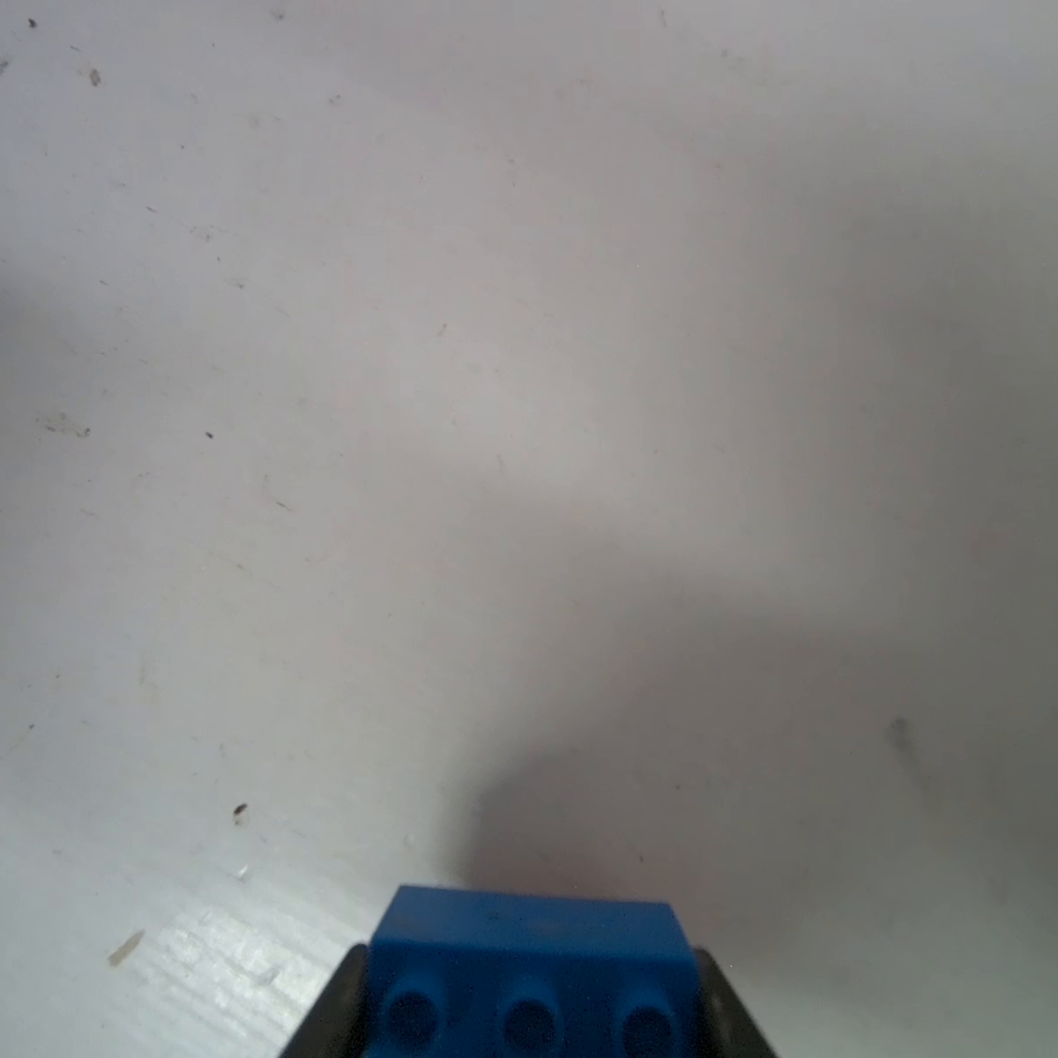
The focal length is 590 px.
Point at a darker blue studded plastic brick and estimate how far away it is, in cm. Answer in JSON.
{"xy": [501, 975], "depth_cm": 7.7}
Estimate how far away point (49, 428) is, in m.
0.109
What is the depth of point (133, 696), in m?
0.110
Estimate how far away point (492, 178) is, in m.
0.109
